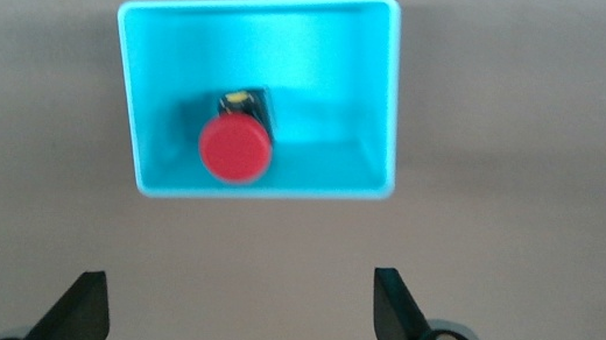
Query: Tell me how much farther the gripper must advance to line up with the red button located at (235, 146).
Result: 7.6cm
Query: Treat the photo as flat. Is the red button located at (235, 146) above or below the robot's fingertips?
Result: Above
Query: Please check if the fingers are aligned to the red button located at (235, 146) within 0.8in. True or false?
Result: False
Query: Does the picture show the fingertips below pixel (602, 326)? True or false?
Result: False
